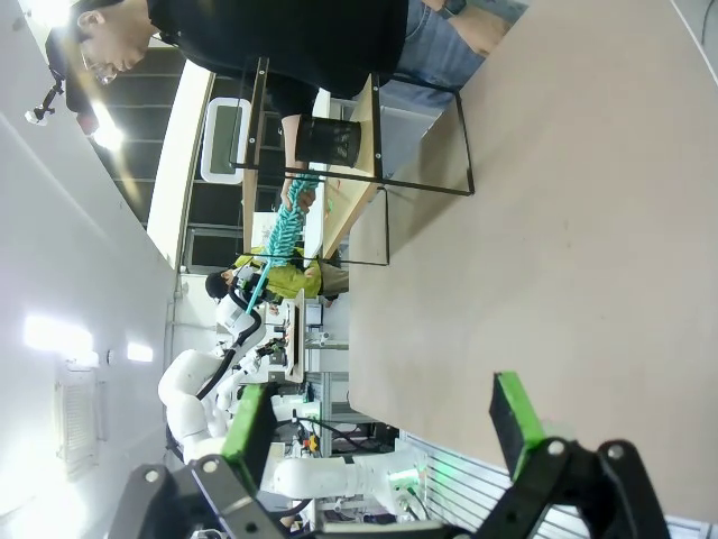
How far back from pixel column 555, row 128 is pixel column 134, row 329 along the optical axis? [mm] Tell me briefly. About 3482 mm further away.
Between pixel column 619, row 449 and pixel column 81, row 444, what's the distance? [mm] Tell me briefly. My estimate is 3506 mm.
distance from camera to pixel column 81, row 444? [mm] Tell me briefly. Estimated at 2440 mm.
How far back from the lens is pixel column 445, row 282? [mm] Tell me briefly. About 675 mm from the camera.
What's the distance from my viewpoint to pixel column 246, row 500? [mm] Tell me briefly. Looks like 81 mm.
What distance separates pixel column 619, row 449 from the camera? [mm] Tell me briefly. About 84 mm.
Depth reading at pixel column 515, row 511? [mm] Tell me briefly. Pixel column 515, row 511 sits about 74 mm away.
